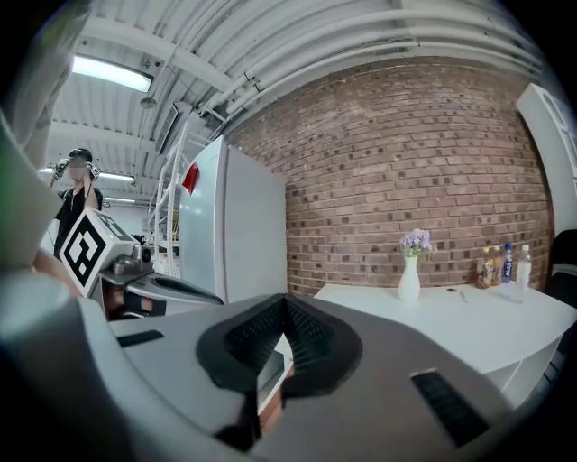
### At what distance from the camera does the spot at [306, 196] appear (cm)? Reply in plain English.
The spot at [306, 196] lies at roughly 94.1cm from the camera.

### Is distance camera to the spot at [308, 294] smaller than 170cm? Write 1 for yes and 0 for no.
1

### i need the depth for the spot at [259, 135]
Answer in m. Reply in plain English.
From where the picture was taken, the spot at [259, 135] is about 1.257m away.

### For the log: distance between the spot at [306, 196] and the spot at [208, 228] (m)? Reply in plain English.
distance from the spot at [306, 196] to the spot at [208, 228] is roughly 0.668m

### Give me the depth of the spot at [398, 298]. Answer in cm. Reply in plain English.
In this image, the depth of the spot at [398, 298] is roughly 49.6cm.

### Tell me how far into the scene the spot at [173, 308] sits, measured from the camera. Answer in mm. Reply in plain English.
The distance between the lens and the spot at [173, 308] is 98mm.

